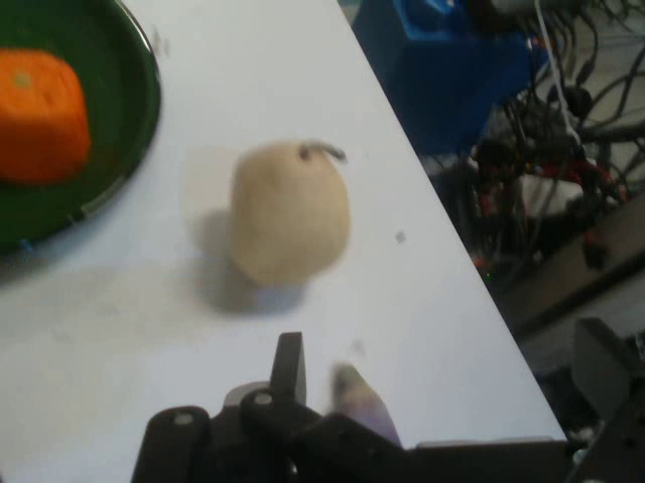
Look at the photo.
- Which side of centre, right or left, is the only one the part of the green plate at 121,121 is absent from?
Options: right | left
- right
- Which half of the photo would a careless crop have to discard to lose the part of the green plate at 121,121, left or right?
Options: right | left
- left
